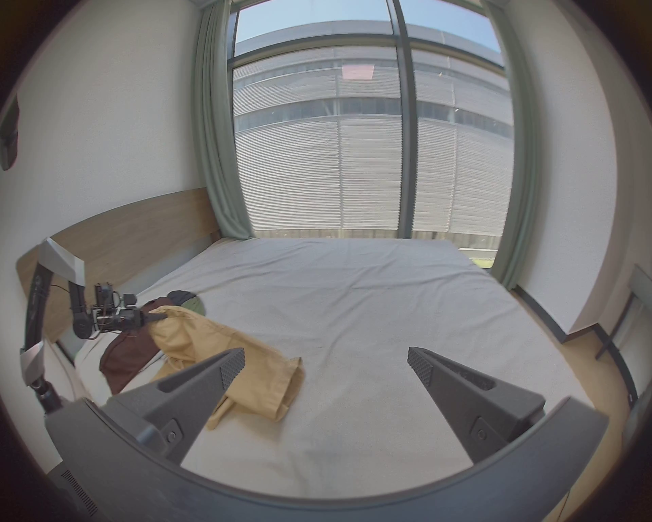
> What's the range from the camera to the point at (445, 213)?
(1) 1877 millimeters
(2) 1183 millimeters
2
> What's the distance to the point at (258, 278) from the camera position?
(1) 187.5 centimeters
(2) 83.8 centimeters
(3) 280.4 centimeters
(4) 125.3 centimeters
2
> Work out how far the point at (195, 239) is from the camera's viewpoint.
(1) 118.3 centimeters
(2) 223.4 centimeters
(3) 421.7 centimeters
1
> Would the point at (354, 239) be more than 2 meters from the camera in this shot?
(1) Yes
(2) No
2
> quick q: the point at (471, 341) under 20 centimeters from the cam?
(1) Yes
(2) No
2
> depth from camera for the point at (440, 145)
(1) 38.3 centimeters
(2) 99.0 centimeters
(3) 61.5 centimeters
2
